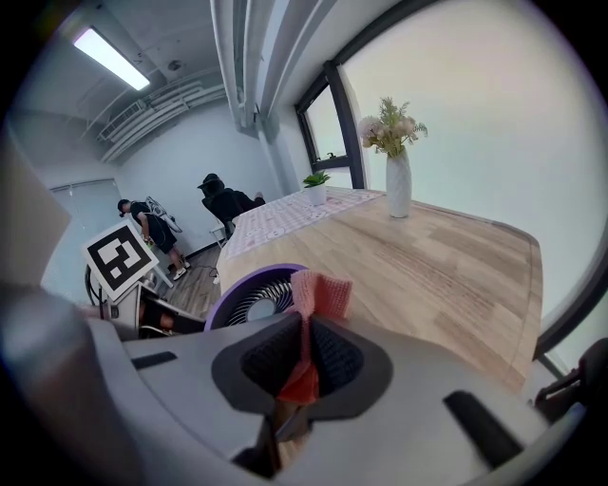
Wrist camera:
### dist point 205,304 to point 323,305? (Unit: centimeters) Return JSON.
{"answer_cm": 188.4}

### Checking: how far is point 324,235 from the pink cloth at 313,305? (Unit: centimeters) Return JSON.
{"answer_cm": 32.7}

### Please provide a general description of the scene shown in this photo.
The photo shows a room with a light wooden table that holds a white vase of flowers, a small potted plant and a patterned cloth. In the foreground, a gripper holds a piece of reddish-pink fabric near a round purple-rimmed object. Two people in dark clothing are visible in the background, along with a black-and-white square marker.

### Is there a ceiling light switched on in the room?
Yes, a bright rectangular light is switched on at the ceiling.

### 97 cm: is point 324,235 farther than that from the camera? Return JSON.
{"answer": false}

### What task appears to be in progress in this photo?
Picking up or moving a piece of fabric.

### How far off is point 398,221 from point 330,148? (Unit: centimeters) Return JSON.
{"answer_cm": 155.2}

